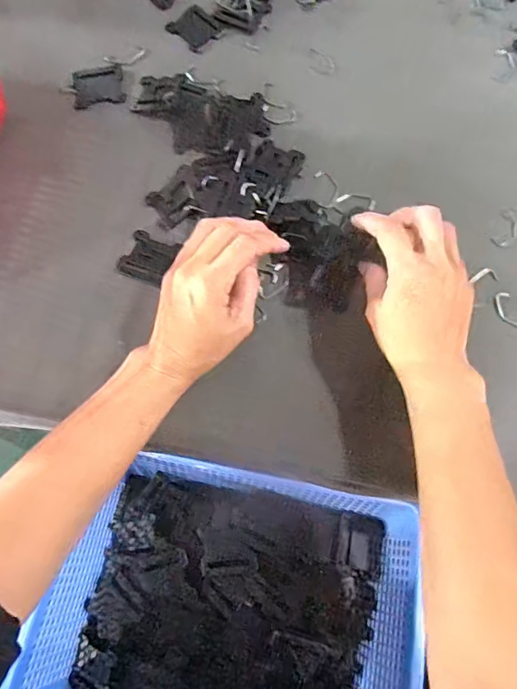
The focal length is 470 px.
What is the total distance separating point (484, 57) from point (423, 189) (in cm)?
17.8

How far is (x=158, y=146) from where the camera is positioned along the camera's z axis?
43.9 centimetres

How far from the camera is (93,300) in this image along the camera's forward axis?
15.90 inches

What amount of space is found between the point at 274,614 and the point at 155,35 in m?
0.576

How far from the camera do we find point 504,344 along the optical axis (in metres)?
0.478

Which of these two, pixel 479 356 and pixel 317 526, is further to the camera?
pixel 479 356

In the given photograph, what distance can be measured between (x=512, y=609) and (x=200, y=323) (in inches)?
9.88

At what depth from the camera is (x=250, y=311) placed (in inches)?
13.64

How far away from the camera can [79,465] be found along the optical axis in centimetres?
30.5

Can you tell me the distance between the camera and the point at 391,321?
334mm

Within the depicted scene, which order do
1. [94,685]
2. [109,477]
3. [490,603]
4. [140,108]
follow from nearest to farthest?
[490,603], [109,477], [94,685], [140,108]

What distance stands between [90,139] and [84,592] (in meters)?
0.422

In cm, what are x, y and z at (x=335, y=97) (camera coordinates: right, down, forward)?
(7.5, -24.5, 46.8)

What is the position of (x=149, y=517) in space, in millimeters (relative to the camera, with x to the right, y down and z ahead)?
(-105, 167, 447)

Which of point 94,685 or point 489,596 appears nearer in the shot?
point 489,596

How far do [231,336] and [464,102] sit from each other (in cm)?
34.2

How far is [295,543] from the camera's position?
0.424 metres

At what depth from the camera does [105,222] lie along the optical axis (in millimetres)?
422

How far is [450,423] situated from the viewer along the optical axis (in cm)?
31.2

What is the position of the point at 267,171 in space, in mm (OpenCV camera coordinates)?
(7, -156, 423)

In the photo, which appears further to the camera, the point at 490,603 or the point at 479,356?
the point at 479,356

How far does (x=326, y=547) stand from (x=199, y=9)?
55.9 cm

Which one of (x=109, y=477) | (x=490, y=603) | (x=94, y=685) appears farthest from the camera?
(x=94, y=685)
